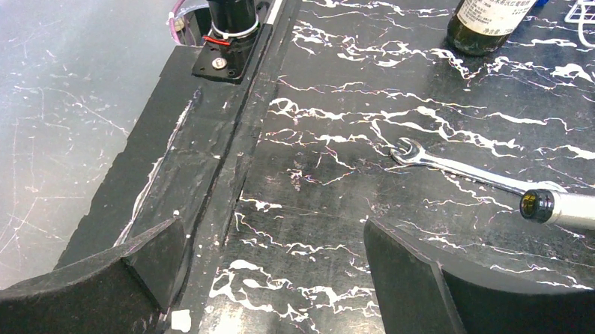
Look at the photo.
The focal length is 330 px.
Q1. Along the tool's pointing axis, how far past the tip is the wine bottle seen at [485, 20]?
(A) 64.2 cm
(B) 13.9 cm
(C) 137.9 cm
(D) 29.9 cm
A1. D

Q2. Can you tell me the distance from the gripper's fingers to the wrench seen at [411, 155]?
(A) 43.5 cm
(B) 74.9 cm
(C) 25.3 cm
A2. C

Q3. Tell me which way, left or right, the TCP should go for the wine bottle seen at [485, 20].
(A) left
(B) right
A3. B

